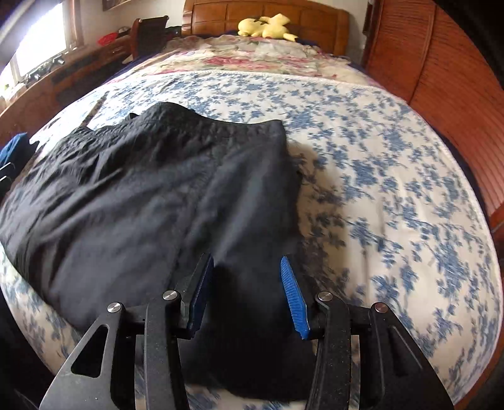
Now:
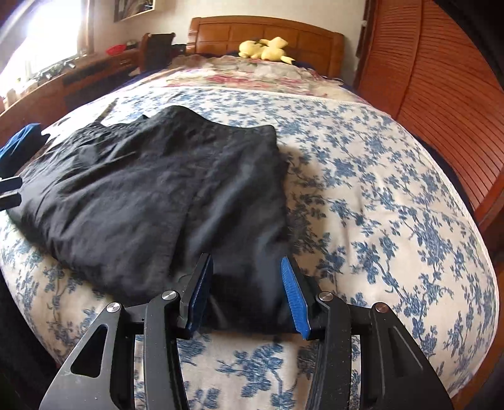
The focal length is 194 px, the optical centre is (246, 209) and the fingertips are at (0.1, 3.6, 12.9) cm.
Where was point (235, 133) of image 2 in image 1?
[237, 133]
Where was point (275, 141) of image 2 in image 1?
[284, 140]
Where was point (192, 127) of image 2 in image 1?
[185, 130]
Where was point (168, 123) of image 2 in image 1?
[155, 129]
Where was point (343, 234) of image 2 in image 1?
[363, 269]
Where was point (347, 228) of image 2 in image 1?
[368, 259]
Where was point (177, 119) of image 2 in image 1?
[165, 122]
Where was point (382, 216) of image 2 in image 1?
[404, 236]
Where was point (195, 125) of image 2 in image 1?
[189, 128]
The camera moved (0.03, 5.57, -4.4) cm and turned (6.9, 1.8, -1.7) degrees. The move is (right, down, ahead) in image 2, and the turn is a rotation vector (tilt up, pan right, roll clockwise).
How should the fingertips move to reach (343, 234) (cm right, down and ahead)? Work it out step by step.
In image 1: (363, 269)
Lens distortion: too large to triangulate
Estimated depth ~ 21.1 cm
Right of the camera ~ 11.7 cm
Down from the camera ~ 3.1 cm
Offset = (right, down, depth) - fingertips = (11.7, 3.1, 21.1) - (0.1, 3.6, 12.9) = (11.6, -0.5, 8.2) cm
Between the fingers? no
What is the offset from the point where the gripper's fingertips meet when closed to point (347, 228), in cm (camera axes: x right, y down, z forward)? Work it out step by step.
In image 1: (368, 259)
Lens distortion: too large to triangulate
Estimated depth ~ 21.9 cm
Right of the camera ~ 12.7 cm
Down from the camera ~ 2.5 cm
Offset = (right, down, depth) - fingertips = (12.7, 2.5, 21.9) - (0.1, 3.6, 12.9) = (12.6, -1.1, 9.0) cm
Between the fingers? no
